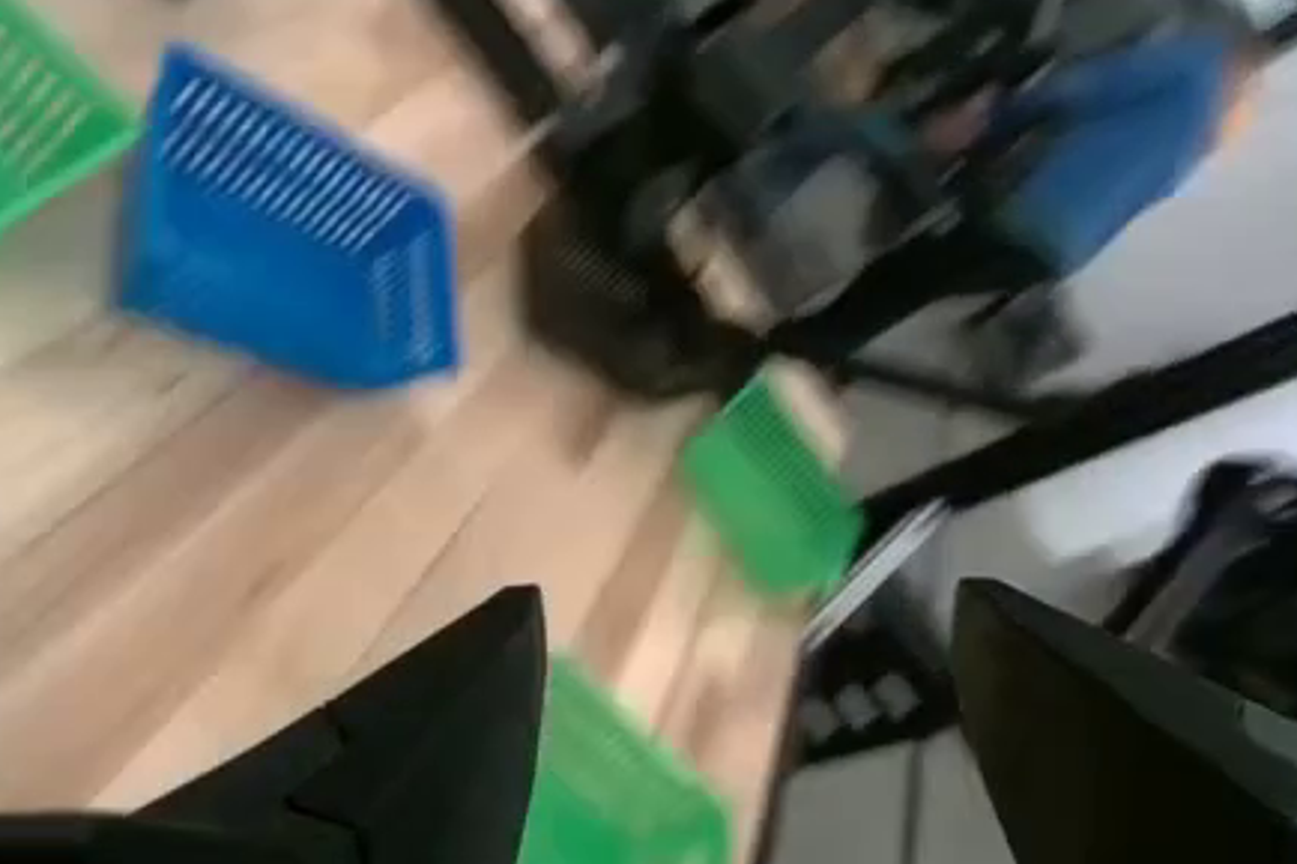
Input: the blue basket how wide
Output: 152 mm
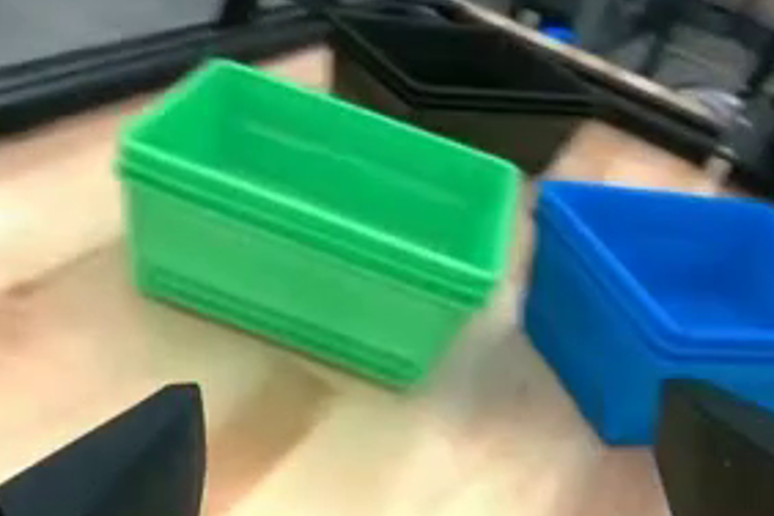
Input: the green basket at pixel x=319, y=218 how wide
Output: 147 mm
